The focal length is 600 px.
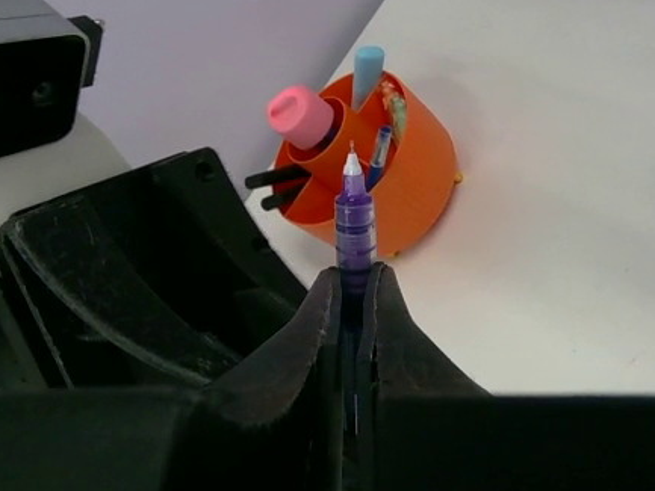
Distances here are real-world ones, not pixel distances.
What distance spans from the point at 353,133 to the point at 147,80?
28.6cm

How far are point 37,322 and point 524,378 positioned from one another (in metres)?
0.319

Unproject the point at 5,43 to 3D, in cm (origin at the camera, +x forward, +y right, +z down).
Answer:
(15.8, -8.3, -5.2)

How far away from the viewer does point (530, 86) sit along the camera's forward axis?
498 mm

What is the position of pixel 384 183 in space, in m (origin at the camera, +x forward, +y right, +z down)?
(0.443, 0.043, -0.046)

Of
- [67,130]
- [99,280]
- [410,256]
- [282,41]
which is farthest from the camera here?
[282,41]

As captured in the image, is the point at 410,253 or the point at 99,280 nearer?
the point at 99,280

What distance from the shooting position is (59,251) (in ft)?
0.531

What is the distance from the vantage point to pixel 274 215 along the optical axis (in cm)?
67.5

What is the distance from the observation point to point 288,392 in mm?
78

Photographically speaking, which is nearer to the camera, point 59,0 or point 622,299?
point 622,299

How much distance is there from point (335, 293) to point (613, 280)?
0.321m

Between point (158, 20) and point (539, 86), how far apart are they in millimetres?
388

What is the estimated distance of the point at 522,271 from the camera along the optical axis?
0.432 meters

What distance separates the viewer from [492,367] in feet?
1.373

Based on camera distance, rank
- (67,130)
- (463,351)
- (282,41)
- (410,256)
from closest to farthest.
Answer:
(67,130) < (463,351) < (410,256) < (282,41)

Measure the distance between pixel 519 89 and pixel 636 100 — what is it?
10.6 centimetres

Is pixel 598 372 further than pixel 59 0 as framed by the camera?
No

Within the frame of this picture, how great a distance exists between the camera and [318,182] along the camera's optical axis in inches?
19.29

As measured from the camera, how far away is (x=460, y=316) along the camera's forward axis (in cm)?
45.3

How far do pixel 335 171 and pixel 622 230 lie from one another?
0.216 meters

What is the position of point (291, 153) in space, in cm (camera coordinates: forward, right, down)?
(48.8, -2.9, -7.5)

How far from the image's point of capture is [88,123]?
203 mm
